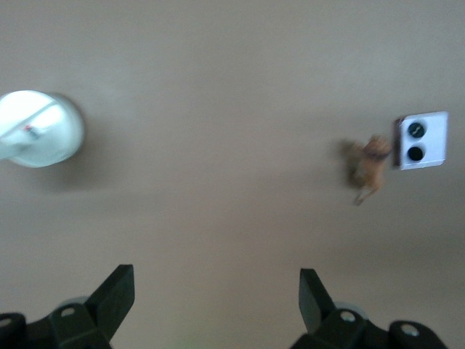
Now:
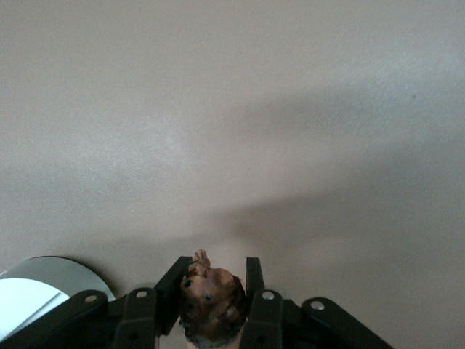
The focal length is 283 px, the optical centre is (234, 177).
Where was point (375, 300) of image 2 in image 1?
[214, 137]
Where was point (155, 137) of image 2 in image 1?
[109, 34]
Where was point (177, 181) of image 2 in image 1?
[119, 59]
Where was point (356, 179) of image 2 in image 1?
[208, 71]
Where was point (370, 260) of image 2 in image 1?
[213, 115]
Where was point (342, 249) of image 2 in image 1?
[199, 107]
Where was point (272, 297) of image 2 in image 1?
on the gripper
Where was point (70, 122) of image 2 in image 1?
[64, 18]
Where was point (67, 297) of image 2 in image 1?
[58, 104]
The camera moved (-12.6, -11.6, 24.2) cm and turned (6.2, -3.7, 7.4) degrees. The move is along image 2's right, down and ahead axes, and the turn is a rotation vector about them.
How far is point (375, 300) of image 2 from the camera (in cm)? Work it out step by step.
In image 1: (214, 137)
Lens distortion: small
With the camera's turn undone = (214, 137) rotated by (-6.2, 3.7, -7.4) degrees = (229, 170)
Disparity in x = 229 - 375 = -146 px
Pixels from centre = 229 - 234 = -5 px
Depth = (focal length * move right - pixels from centre * move ahead) / disparity = (283 * (-12.6) - (-5) * 24.2) / (-146) = (-3565.8 - (-121)) / (-146) = -3444.8 / (-146) = 23.6 cm
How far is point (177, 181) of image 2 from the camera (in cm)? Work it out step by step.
In image 1: (119, 59)
Lens distortion: small
With the camera's turn undone = (119, 59) rotated by (-6.2, 3.7, -7.4) degrees = (132, 109)
Disparity in y = 109 - 181 = -72 px
Pixels from centre = 109 - 177 = -68 px
Depth = (focal length * move down - pixels from centre * move ahead) / disparity = (283 * (-11.6) - (-68) * 24.2) / (-72) = (-3282.8 - (-1645.6)) / (-72) = -1637.2 / (-72) = 22.7 cm
